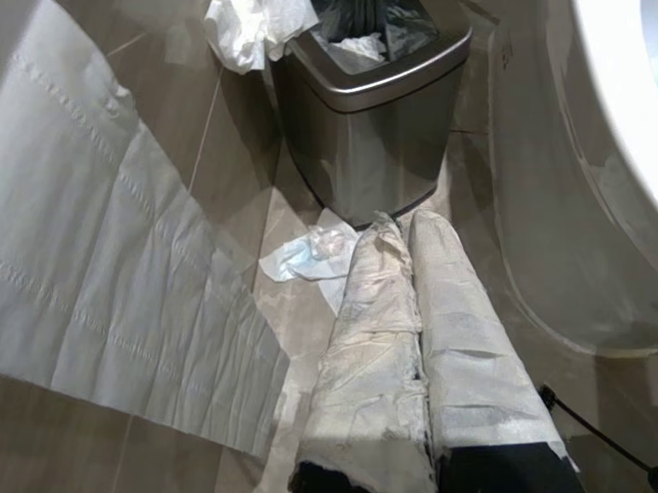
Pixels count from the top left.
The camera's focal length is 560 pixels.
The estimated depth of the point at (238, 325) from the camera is 371 mm.
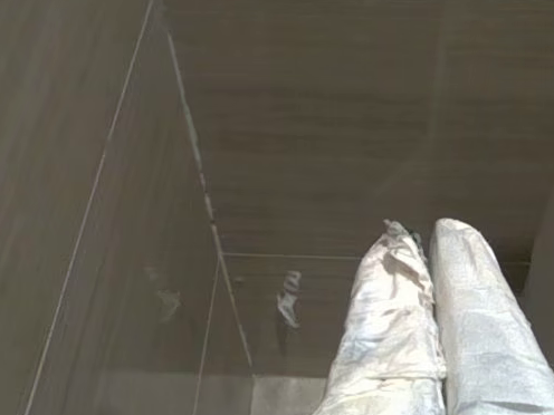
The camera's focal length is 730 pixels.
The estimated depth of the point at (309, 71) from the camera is 585 mm.
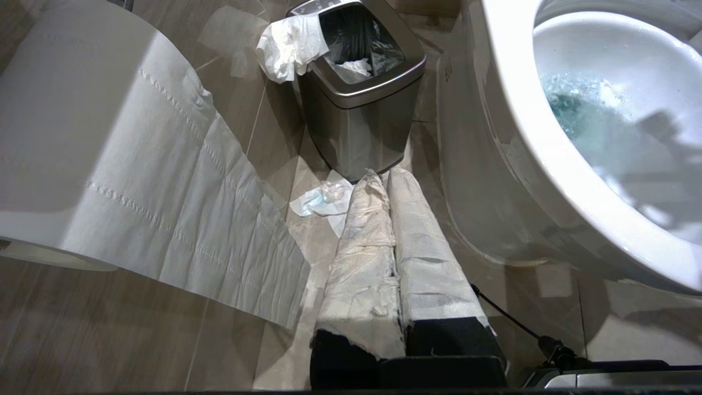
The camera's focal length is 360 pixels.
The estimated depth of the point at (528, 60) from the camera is 410 mm.
